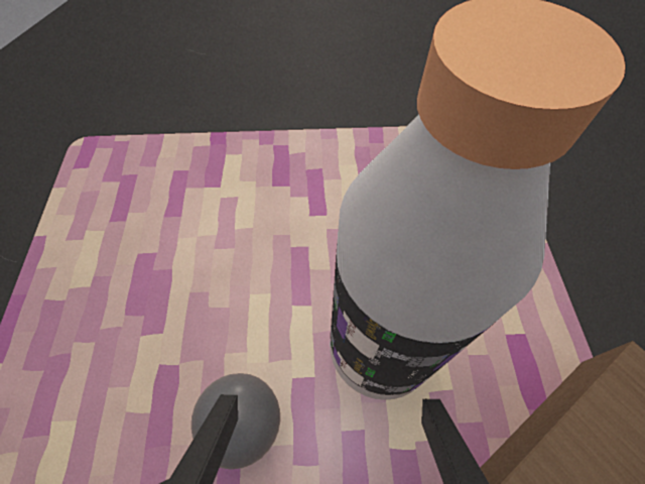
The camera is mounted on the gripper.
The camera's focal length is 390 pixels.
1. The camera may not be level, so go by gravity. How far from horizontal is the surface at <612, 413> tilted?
~0 deg
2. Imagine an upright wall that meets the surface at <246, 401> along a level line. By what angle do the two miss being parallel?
~65 deg
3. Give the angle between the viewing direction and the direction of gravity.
~30 deg
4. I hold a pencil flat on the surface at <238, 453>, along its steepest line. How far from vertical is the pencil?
~40 deg
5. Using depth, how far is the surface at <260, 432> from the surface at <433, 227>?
~13 centimetres
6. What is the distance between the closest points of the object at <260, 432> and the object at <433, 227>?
~3 centimetres
